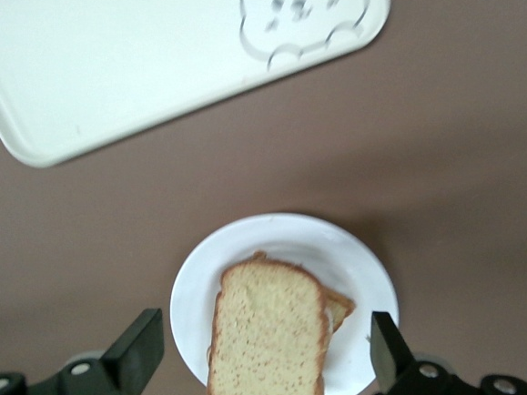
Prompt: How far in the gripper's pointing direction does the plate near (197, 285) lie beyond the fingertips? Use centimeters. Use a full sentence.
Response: Along the gripper's pointing direction, the plate near (197, 285) lies ahead of the fingertips by 18.7 centimeters.

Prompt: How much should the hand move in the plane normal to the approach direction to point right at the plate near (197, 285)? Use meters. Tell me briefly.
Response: Move 0.085 meters left and 0.057 meters down.

